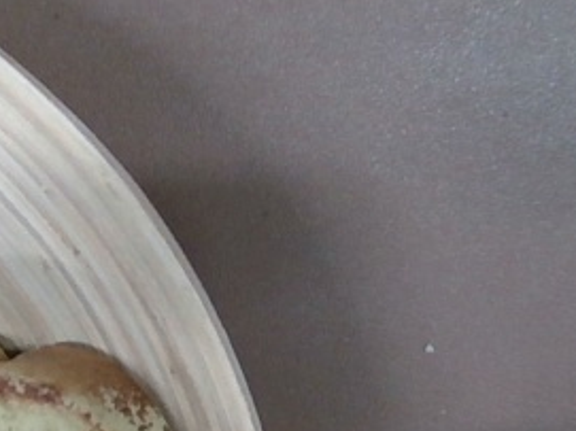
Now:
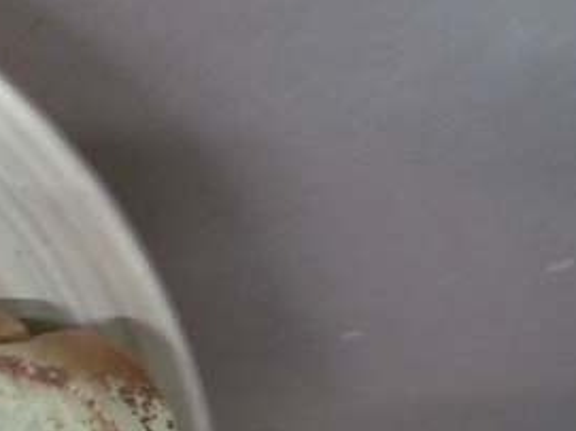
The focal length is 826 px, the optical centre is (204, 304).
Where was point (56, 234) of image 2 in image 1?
[82, 244]
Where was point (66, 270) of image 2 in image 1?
[96, 285]
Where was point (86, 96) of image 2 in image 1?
[115, 91]
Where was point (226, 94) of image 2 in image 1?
[274, 79]
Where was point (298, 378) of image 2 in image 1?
[373, 405]
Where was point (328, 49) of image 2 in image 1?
[390, 20]
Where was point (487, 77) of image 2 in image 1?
out of view
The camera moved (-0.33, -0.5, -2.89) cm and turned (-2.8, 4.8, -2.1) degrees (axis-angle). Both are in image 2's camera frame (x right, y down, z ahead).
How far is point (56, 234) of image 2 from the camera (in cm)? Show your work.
In image 1: (82, 244)
Lens distortion: small
With the camera's turn undone = (82, 244) rotated by (2.8, -4.8, 2.1) degrees = (13, 196)
Disparity in x = 13 - 56 = -43 px
Pixels from centre = 13 - 204 = -191 px
Depth = (focal length * move right - pixels from centre * move ahead) / disparity = (826 * (-0.33) - (-191) * (-2.89)) / (-43) = (-272.58 - 551.99) / (-43) = -824.57 / (-43) = 19.2 cm
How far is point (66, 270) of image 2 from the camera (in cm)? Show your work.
In image 1: (96, 285)
Lens distortion: small
With the camera's turn undone = (96, 285) rotated by (2.8, -4.8, 2.1) degrees = (26, 239)
Disparity in x = 26 - 66 = -40 px
Pixels from centre = 26 - 204 = -178 px
Depth = (focal length * move right - pixels from centre * move ahead) / disparity = (826 * (-0.33) - (-178) * (-2.89)) / (-40) = (-272.58 - 514.42) / (-40) = -787 / (-40) = 19.7 cm
